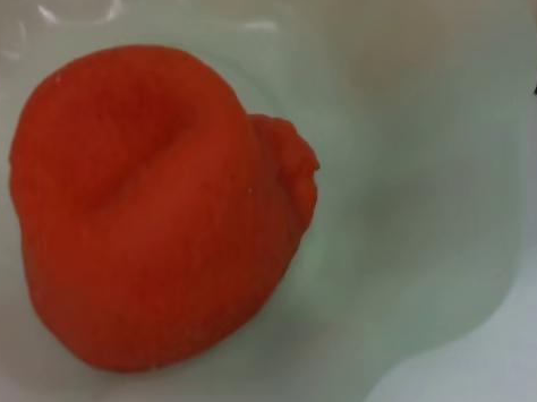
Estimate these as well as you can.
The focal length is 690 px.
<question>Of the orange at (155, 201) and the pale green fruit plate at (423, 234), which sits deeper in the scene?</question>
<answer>pale green fruit plate</answer>
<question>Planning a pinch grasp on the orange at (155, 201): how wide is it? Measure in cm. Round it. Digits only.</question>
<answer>7</answer>
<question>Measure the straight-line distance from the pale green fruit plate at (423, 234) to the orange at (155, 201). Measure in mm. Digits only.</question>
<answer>79</answer>
